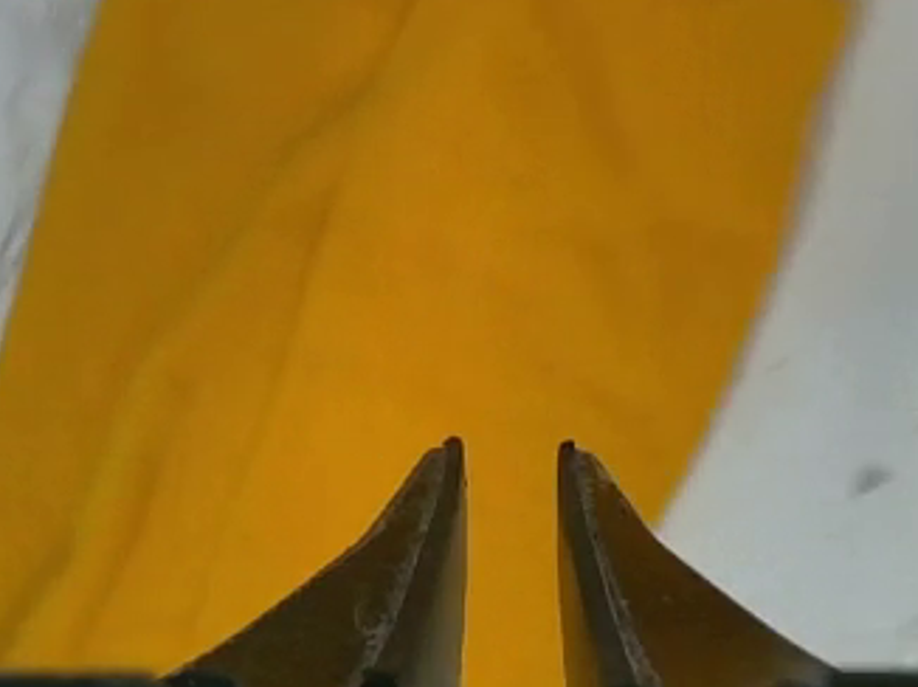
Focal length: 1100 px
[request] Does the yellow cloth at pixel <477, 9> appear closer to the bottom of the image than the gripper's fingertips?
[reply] no
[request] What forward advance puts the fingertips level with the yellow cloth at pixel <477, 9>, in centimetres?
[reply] ~15.0 centimetres
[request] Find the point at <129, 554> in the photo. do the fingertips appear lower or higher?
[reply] higher
